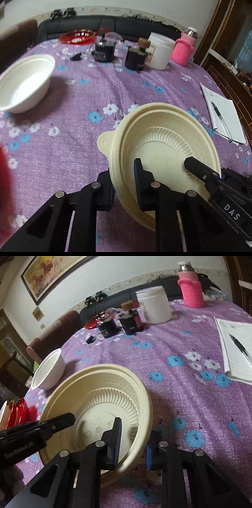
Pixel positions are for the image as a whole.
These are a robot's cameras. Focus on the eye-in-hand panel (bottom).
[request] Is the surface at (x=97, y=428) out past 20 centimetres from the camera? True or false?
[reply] false
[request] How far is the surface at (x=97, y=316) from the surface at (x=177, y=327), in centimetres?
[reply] 51.1 centimetres
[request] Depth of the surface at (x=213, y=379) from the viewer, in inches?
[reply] 5.3 inches
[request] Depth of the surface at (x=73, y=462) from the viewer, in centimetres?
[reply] 6.0 centimetres
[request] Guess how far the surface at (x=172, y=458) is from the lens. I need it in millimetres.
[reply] 57 millimetres
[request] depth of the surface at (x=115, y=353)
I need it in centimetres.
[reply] 27.0 centimetres
